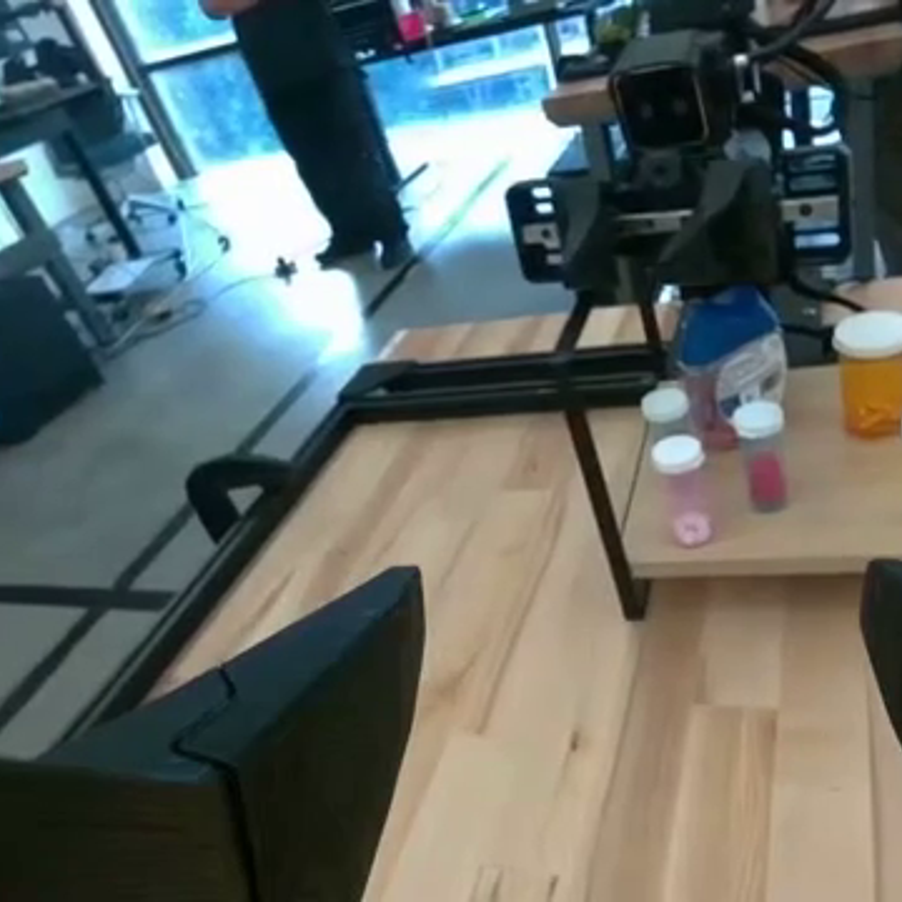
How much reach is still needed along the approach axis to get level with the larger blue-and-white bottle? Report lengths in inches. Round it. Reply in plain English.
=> About 15 inches.
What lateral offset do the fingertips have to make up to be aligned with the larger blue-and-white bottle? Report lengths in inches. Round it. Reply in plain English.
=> Just about 3 inches to the right.
